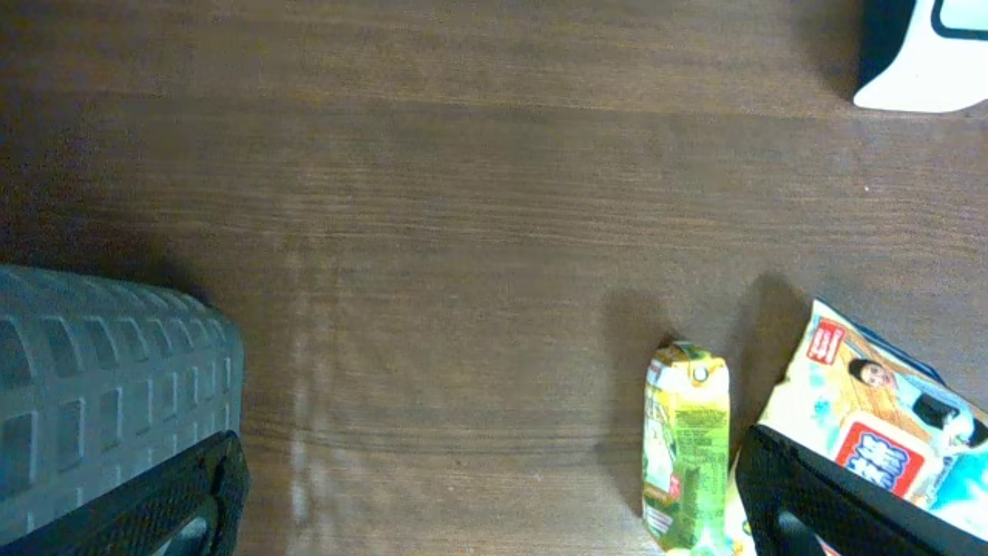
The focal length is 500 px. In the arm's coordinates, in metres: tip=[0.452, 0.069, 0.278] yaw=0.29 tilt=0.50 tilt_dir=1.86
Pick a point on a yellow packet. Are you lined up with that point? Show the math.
Yellow packet: at (687, 396)
Spot straight below the gripper: (495, 340)
Gap right in the image ≈ 0.128 m
Gap up in the image ≈ -0.032 m
Image right, in the arm's axes = (cos(yaw), sin(yaw)) = (cos(0.29), sin(0.29)) = (0.958, 0.286)
Image up, in the arm's axes = (-sin(yaw), cos(yaw)) = (-0.286, 0.958)
Move = gap right × image right + gap up × image up = 0.128 × (0.958, 0.286) + (-0.032) × (-0.286, 0.958) = (0.132, 0.006) m
Target = tip + move = (0.452, 0.069) + (0.132, 0.006) = (0.584, 0.075) m
Distance to move = √(0.132² + 0.006²) = 0.132 m
Lined up (within 0.02 m)? 0.132 ≥ 0.02, so no
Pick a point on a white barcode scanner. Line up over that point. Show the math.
White barcode scanner: at (923, 44)
Spot straight below the gripper: (495, 340)
Gap right in the image ≈ 0.284 m
Gap up in the image ≈ 0.203 m
Image right, in the arm's axes = (cos(yaw), sin(yaw)) = (cos(0.29), sin(0.29)) = (0.958, 0.286)
Image up, in the arm's axes = (-sin(yaw), cos(yaw)) = (-0.286, 0.958)
Move = gap right × image right + gap up × image up = 0.284 × (0.958, 0.286) + 0.203 × (-0.286, 0.958) = (0.214, 0.276) m
Target = tip + move = (0.452, 0.069) + (0.214, 0.276) = (0.666, 0.345) m
Distance to move = √(0.214² + 0.276²) = 0.349 m
Lined up to begin with (within 0.02 m)? 0.349 ≥ 0.02, so no
